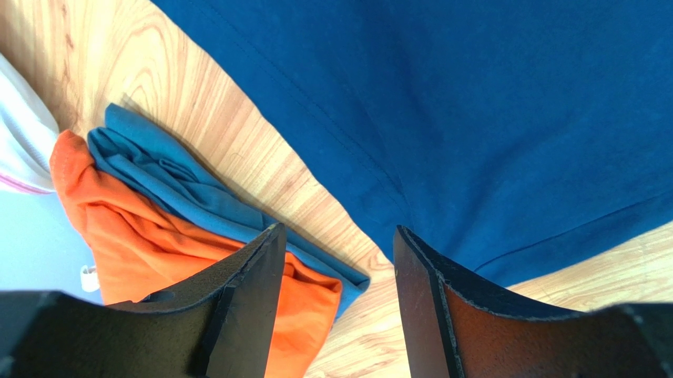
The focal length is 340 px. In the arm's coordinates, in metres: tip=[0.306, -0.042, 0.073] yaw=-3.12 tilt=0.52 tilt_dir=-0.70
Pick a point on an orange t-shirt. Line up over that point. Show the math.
Orange t-shirt: at (153, 250)
Going straight down, the gripper lands at: (385, 172)
Error right in the image ≈ -0.139 m
Error up in the image ≈ -0.059 m
Image right, in the arm's axes = (cos(yaw), sin(yaw)) = (cos(-3.12), sin(-3.12)) = (-1.000, -0.022)
Image up, in the arm's axes = (-sin(yaw), cos(yaw)) = (0.022, -1.000)
Move = error right × image right + error up × image up = -0.139 × (-1.000, -0.022) + (-0.059) × (0.022, -1.000) = (0.138, 0.062) m
Target = tip + move = (0.306, -0.042) + (0.138, 0.062) = (0.444, 0.020) m
Distance to move = √(0.138² + 0.062²) = 0.151 m
Lined up already (within 0.02 m)? 0.151 ≥ 0.02, so no
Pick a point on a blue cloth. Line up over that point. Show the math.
Blue cloth: at (139, 154)
Going straight down, the gripper lands at: (385, 172)
Error right in the image ≈ -0.175 m
Error up in the image ≈ -0.009 m, after correcting for the viewing angle (in raw pixels, the point is above the landing spot)
Image right, in the arm's axes = (cos(yaw), sin(yaw)) = (cos(-3.12), sin(-3.12)) = (-1.000, -0.022)
Image up, in the arm's axes = (-sin(yaw), cos(yaw)) = (0.022, -1.000)
Move = error right × image right + error up × image up = -0.175 × (-1.000, -0.022) + (-0.009) × (0.022, -1.000) = (0.175, 0.013) m
Target = tip + move = (0.306, -0.042) + (0.175, 0.013) = (0.481, -0.029) m
Distance to move = √(0.175² + 0.013²) = 0.175 m
Lined up already (within 0.02 m)? 0.175 ≥ 0.02, so no
